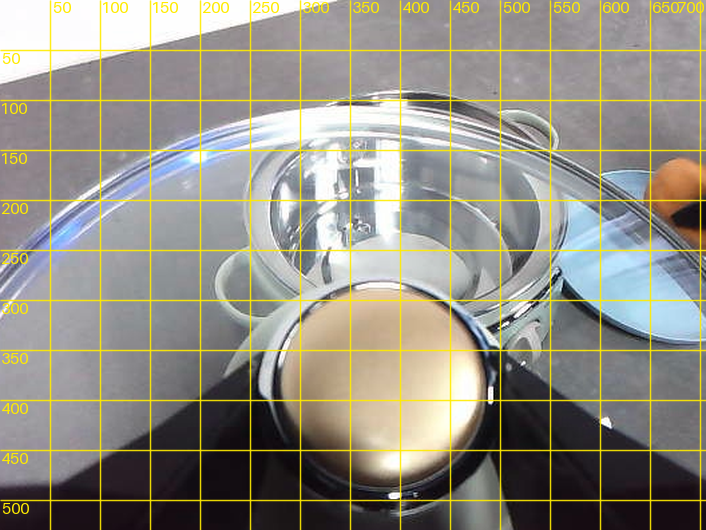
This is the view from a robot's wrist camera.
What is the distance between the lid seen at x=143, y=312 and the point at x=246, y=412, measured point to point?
The segment joining the lid seen at x=143, y=312 and the point at x=246, y=412 has a length of 47.0 centimetres.
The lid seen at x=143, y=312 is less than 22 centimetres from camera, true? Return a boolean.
False
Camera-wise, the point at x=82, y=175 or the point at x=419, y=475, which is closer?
The point at x=82, y=175 and the point at x=419, y=475 differ in depth, and the closer of them is the point at x=419, y=475.
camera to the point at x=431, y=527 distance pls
The camera sees the point at x=431, y=527 at a depth of 11.3 centimetres.
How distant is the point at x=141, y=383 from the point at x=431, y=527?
Between the point at x=431, y=527 and the point at x=141, y=383, the distance is 43.5 centimetres.
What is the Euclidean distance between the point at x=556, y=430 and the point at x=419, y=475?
The distance of the point at x=556, y=430 from the point at x=419, y=475 is about 2.2 centimetres.
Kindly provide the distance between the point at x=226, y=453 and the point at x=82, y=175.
The distance from the point at x=226, y=453 to the point at x=82, y=175 is 64.1 centimetres.
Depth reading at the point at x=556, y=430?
The point at x=556, y=430 is at a depth of 9.2 centimetres.
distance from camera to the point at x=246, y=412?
The point at x=246, y=412 appears at a camera distance of 10.6 centimetres.
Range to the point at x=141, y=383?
From where the picture was taken, the point at x=141, y=383 is about 50.4 centimetres away.
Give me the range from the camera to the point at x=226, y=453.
The photo places the point at x=226, y=453 at a depth of 9.8 centimetres.
